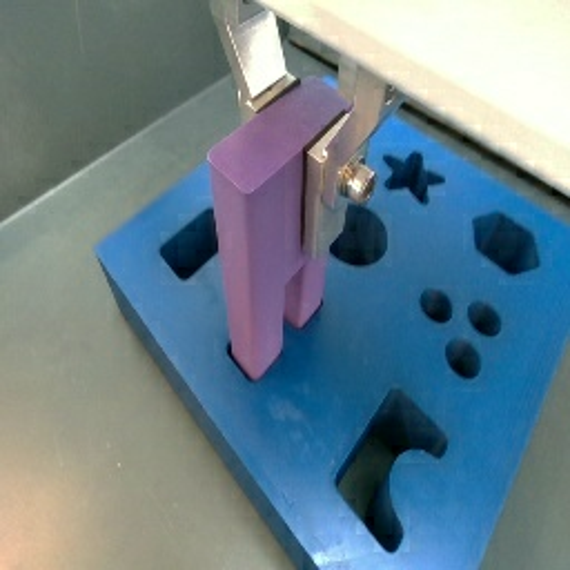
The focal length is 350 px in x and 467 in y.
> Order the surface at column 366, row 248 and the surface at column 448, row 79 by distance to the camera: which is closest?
The surface at column 448, row 79.
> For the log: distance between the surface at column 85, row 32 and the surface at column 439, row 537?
369 millimeters.
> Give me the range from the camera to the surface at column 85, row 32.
296 millimeters.
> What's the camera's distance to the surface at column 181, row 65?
367 millimeters.
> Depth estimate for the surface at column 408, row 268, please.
209 millimeters.
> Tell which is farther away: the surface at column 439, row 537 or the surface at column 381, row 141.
The surface at column 381, row 141.
